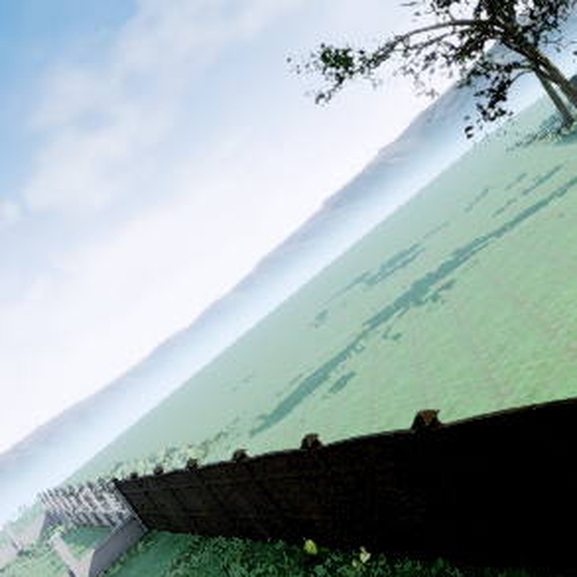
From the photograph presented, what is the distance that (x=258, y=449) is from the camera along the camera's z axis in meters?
25.2

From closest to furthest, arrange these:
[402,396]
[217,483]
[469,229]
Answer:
[217,483]
[402,396]
[469,229]

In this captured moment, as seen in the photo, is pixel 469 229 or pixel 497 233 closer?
pixel 497 233

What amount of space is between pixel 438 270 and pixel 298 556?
22.5 metres

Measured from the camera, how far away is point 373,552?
11957mm

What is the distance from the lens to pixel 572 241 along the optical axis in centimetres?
2143

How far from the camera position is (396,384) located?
66.9ft

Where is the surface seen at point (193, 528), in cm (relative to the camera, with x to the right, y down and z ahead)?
(-307, 760, 2037)

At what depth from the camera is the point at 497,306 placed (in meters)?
20.6

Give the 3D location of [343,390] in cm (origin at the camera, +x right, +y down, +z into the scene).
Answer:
(202, 383, 2433)

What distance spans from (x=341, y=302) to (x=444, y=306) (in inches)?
1033

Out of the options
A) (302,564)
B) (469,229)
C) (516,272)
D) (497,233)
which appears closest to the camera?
(302,564)

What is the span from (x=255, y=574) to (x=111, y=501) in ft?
50.9

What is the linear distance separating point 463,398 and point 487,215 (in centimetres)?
2690

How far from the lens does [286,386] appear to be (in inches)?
1320

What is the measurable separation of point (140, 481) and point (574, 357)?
48.9 ft

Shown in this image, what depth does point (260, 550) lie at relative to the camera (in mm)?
15845

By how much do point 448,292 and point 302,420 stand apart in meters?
8.33

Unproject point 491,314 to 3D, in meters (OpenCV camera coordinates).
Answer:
(6.31, 0.76, 20.31)

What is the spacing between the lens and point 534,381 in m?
13.9

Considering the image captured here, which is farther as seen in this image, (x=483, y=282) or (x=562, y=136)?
(x=562, y=136)

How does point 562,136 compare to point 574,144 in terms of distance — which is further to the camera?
point 562,136

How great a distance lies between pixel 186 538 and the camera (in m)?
21.1
